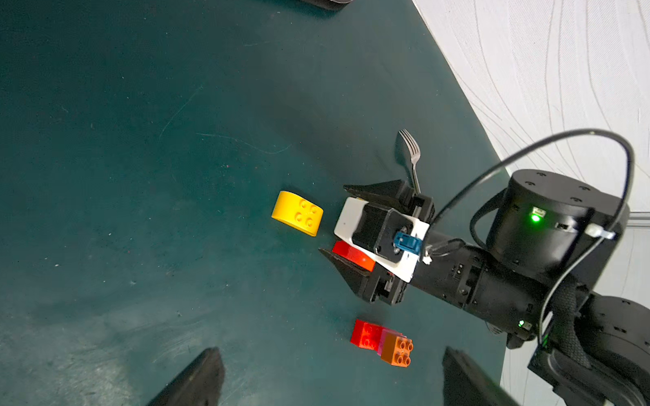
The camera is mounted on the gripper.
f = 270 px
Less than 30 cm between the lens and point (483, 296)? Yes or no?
yes

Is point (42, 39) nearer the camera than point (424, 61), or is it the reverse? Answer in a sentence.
Of point (42, 39) and point (424, 61), the lower depth value goes to point (42, 39).

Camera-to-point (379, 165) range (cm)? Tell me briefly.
The distance from the camera to point (379, 165) is 44 cm.

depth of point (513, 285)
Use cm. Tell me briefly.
The photo places point (513, 285) at a depth of 20 cm.

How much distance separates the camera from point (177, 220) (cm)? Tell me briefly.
The distance between the lens and point (177, 220) is 26 cm.

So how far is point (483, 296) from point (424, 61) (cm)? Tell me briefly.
As the crow flies, point (483, 296) to point (424, 61) is 44 cm.

